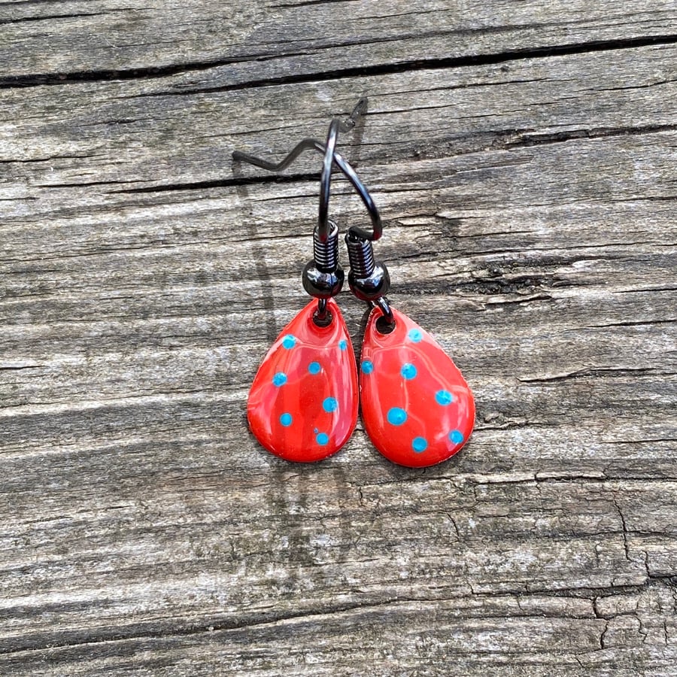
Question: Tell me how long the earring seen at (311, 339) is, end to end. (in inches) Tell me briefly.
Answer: I'd say 1.4 inches.

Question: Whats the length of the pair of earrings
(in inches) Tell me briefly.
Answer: I make the pair of earrings about 1.3 inches.

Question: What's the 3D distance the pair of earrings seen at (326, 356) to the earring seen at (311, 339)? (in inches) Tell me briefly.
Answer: The distance is about 0.1 inches.

